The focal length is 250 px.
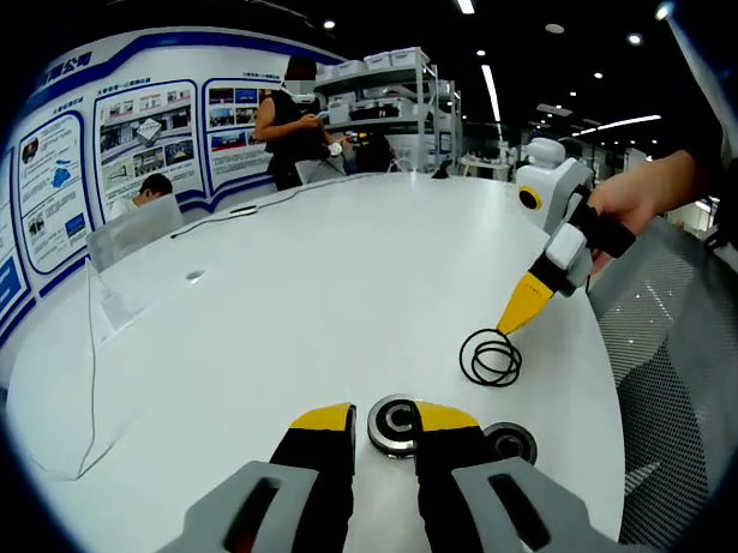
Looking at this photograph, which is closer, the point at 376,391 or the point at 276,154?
the point at 376,391

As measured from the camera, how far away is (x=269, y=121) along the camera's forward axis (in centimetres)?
124.0

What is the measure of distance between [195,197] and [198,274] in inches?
73.25

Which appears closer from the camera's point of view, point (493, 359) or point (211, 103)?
point (493, 359)

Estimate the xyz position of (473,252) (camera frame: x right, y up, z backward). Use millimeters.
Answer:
(172, 41, -396)

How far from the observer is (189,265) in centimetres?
42.7

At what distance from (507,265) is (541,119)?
6524mm

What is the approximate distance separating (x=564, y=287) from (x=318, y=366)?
0.214m

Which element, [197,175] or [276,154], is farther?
[197,175]

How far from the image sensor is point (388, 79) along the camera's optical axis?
1.972m

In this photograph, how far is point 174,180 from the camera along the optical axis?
147.1cm

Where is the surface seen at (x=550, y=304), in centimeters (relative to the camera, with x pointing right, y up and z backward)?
(22.1, -3.2, -25.4)

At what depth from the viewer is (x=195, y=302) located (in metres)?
0.301

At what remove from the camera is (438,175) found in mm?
1299

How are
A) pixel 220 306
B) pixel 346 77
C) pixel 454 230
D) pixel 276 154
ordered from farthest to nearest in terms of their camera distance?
pixel 346 77
pixel 276 154
pixel 454 230
pixel 220 306

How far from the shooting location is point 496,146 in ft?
15.779

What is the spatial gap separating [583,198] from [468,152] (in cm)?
561.9

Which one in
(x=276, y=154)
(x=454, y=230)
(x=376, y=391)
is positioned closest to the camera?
(x=376, y=391)

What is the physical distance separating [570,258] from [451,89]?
3380mm

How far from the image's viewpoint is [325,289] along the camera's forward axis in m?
0.315

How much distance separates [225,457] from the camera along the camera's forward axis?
0.396ft

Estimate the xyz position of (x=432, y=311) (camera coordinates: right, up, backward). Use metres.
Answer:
(0.067, -0.037, -0.263)

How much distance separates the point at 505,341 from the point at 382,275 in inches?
7.16
